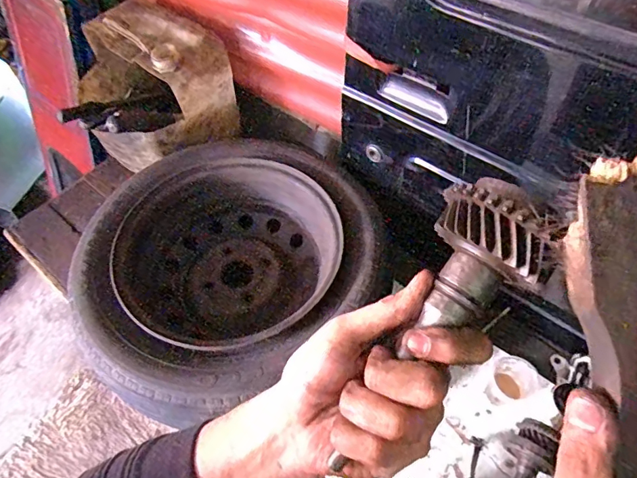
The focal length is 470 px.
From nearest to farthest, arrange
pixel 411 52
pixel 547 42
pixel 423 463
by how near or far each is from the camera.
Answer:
pixel 547 42, pixel 411 52, pixel 423 463

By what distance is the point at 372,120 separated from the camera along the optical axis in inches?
30.98

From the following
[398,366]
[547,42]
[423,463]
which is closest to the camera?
[398,366]

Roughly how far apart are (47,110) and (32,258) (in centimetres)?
56.9

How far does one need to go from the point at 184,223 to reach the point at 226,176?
4.91 inches

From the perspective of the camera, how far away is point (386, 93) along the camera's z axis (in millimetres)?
713

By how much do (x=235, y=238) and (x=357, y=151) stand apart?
0.30m

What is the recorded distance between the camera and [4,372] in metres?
1.58

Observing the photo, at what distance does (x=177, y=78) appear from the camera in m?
0.88

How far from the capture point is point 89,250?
2.517 feet

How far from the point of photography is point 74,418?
4.561 feet

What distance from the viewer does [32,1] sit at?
1030 millimetres

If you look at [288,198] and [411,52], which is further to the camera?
[288,198]

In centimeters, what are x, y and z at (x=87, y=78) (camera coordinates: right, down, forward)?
(-51.1, -35.4, 101.3)

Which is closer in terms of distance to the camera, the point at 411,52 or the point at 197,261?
the point at 411,52

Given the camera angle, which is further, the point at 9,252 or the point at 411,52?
the point at 9,252

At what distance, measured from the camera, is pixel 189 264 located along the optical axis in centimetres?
86.5

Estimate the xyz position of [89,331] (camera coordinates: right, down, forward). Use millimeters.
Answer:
(-341, 137, 682)

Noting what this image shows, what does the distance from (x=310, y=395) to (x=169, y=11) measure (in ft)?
3.13

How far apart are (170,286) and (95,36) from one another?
1.741 ft

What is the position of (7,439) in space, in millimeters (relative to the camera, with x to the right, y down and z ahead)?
(-928, 597, 1365)

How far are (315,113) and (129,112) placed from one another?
0.40 m

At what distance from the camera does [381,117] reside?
77.5 cm
